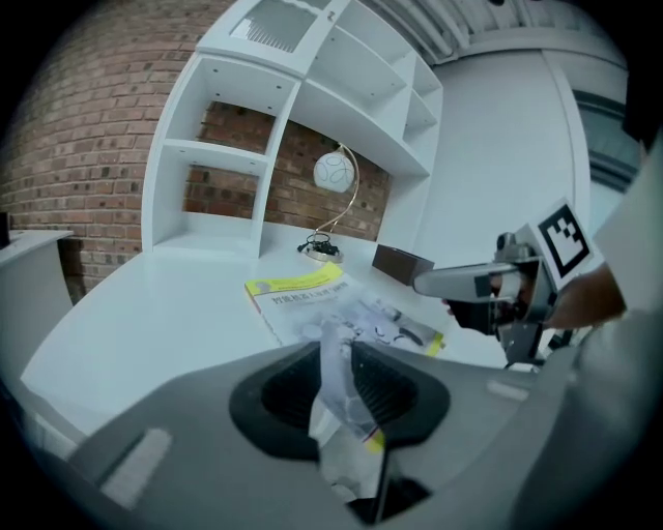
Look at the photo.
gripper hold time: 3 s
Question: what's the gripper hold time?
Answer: 3 s

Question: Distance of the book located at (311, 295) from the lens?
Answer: 246 millimetres.

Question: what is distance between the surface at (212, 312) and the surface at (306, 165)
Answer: 694 millimetres.

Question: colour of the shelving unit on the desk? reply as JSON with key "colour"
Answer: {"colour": "white"}

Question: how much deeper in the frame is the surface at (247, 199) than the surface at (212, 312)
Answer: 394 millimetres.

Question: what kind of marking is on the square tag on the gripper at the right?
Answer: black and white fiducial-style squares

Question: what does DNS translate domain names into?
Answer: IP addresses

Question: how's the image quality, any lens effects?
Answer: It's a fisheye view with strong distortion and dark corners, and fine detail is a bit soft.

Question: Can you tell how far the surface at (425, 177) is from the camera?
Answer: 678 millimetres.

